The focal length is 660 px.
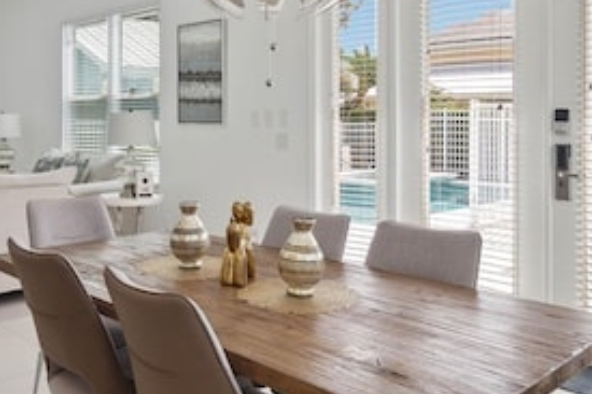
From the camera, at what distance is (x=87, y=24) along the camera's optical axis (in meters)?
6.45

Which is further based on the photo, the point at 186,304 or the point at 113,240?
the point at 113,240

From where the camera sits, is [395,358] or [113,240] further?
[113,240]

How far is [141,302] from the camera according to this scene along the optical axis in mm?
1380

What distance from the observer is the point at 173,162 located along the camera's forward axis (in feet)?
18.3

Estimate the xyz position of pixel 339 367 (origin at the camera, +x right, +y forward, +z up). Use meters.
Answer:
(0.08, 1.44, -0.35)

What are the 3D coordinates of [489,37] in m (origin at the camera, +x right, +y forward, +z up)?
(1.01, 3.70, 0.86)

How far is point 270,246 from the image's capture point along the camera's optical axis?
275 cm

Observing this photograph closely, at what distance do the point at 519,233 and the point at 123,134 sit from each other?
3.03 m

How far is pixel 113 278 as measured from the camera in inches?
58.3

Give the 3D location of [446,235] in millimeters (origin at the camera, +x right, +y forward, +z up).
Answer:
(493, 2360, -125)

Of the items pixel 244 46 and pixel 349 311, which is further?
pixel 244 46

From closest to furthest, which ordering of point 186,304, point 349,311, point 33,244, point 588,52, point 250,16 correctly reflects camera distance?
point 186,304
point 349,311
point 33,244
point 588,52
point 250,16

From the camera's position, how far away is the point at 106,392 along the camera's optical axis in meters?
1.80

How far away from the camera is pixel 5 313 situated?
401 centimetres

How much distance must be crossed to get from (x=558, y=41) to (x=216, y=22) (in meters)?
2.56

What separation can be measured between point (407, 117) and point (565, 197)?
37.7 inches

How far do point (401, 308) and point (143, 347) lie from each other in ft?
2.48

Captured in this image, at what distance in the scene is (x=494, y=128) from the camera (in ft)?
12.2

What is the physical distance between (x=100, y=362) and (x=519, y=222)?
8.37 feet

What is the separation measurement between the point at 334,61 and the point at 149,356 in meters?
3.21

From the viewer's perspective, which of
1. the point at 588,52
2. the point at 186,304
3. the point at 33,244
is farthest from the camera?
the point at 588,52

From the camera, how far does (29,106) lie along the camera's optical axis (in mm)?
7269
